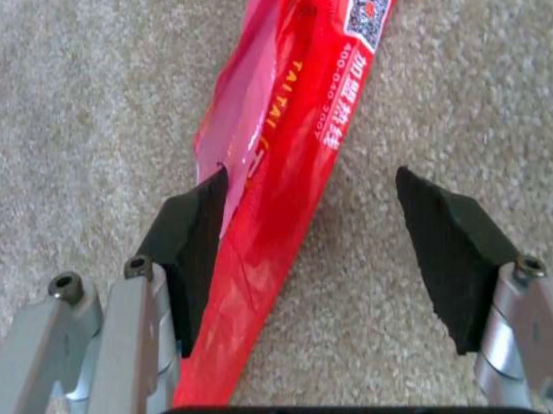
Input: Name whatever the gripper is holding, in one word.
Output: Nothing
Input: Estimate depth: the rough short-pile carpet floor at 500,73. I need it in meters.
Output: ~0.125 m.
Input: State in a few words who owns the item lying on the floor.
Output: Can't tell from the photo.
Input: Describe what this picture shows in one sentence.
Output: A long, shiny red plastic wrapper with printed text and a QR code lies on a speckled grey-beige floor between the open black-tipped fingers of a gripper.
